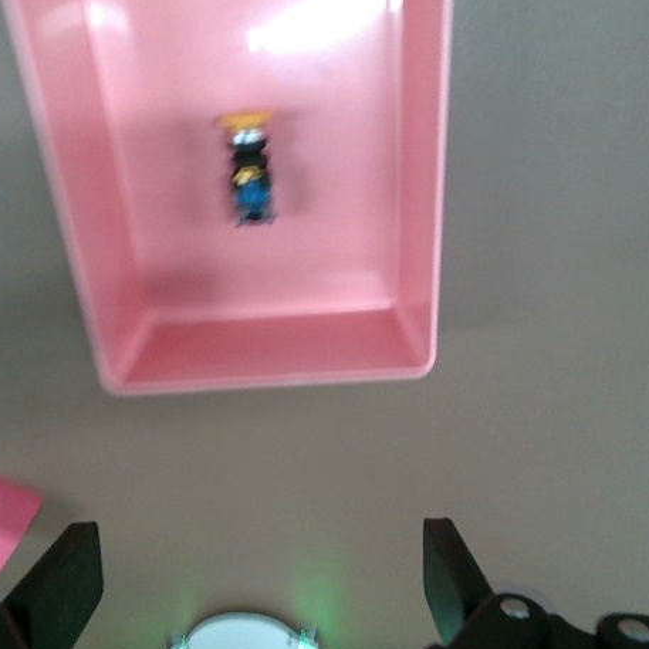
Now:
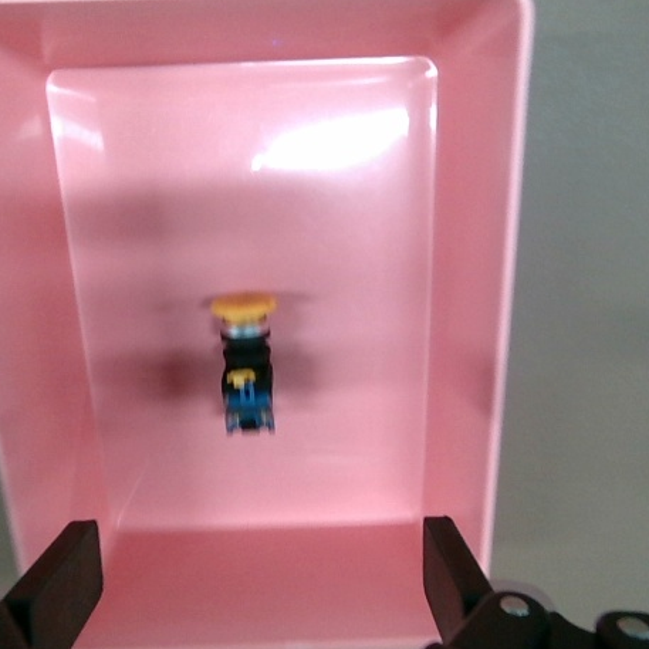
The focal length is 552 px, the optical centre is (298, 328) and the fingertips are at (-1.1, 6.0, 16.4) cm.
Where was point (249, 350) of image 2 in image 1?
[251, 152]
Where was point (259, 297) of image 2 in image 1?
[258, 112]
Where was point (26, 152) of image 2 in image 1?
out of view
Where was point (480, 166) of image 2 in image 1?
out of view
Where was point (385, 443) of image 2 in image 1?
[365, 246]
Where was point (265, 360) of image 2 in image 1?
[265, 163]
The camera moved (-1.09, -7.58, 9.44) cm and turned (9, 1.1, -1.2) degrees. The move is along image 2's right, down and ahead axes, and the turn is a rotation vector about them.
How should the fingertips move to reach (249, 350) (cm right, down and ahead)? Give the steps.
In image 1: (251, 152)
Lens distortion: small
Corrected for the turn = (251, 152) rotated by (-9, -1.1, 1.2) degrees = (245, 242)
Shift in y = 242 − 350 = -108 px
Pixels from centre = 242 − 328 = -86 px
Depth = (focal length × move down − pixels from centre × move ahead) ÷ shift = (552 × (-7.58) − (-86) × 9.44) ÷ (-108) = (-4184.16 − (-811.84)) ÷ (-108) = -3372.32 ÷ (-108) = 31.2 cm
Right of the camera = (x − centre x) × depth ÷ focal length = (249 − 298) × 31.2 ÷ 552 = -2.8 cm
Down from the camera = (y − centre y) × depth ÷ focal length = (350 − 328) × 31.2 ÷ 552 = 1.2 cm
From the fingertips = (right, down, depth) − fingertips = (-2.8, 1.2, 31.2) − (-1.1, 6.0, 16.4) = (-1.7, -4.8, 14.8) cm
Between the fingers? no
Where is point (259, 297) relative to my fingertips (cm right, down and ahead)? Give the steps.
In image 1: (258, 112)
Lens distortion: small
Corrected for the turn = (258, 112) rotated by (-9, -1.1, 1.2) degrees = (253, 206)
Shift in y = 206 − 297 = -91 px
Pixels from centre = 206 − 328 = -122 px
Depth = (focal length × move down − pixels from centre × move ahead) ÷ shift = (552 × (-7.58) − (-122) × 9.44) ÷ (-91) = (-4184.16 − (-1151.68)) ÷ (-91) = -3032.48 ÷ (-91) = 33.3 cm
Right of the camera = (x − centre x) × depth ÷ focal length = (259 − 298) × 33.3 ÷ 552 = -2.4 cm
Down from the camera = (y − centre y) × depth ÷ focal length = (297 − 328) × 33.3 ÷ 552 = -1.9 cm
From the fingertips = (right, down, depth) − fingertips = (-2.4, -1.9, 33.3) − (-1.1, 6.0, 16.4) = (-1.3, -7.9, 16.9) cm
Between the fingers? no
